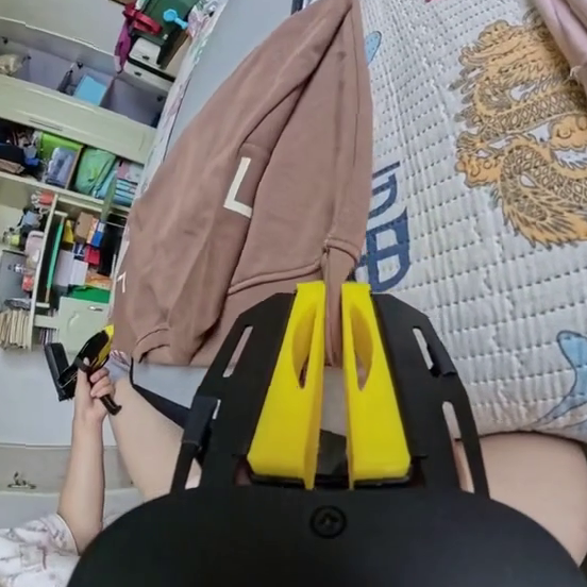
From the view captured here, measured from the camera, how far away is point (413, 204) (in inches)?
7.43

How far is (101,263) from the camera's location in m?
2.847

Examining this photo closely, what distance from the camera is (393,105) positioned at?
8.68 inches

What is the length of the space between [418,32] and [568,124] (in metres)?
0.176

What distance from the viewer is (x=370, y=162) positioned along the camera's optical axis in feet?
0.725

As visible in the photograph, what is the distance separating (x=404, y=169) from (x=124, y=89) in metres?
3.872

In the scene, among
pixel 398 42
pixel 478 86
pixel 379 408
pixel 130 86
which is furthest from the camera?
pixel 130 86

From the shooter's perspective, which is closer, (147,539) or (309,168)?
(147,539)

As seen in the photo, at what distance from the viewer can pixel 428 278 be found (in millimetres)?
174

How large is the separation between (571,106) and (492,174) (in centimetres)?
7.3

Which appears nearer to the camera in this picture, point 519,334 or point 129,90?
point 519,334

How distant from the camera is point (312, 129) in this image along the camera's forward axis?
0.260 metres

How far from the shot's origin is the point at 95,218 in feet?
8.205

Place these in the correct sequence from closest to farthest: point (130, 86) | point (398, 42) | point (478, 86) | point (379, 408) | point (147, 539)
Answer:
point (147, 539) < point (379, 408) < point (478, 86) < point (398, 42) < point (130, 86)

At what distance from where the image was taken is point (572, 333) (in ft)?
0.362

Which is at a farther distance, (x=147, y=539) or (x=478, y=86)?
(x=478, y=86)

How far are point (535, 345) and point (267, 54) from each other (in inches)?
16.89

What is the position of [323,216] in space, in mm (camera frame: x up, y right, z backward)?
(61, 23, -233)

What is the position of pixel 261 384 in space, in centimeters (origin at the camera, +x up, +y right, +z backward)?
(-2.4, -0.9, -8.0)

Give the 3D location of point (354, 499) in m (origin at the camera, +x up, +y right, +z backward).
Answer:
(-0.038, 0.010, -0.047)

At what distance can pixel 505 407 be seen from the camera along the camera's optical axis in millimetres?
140

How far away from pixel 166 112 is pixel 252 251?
1200 millimetres
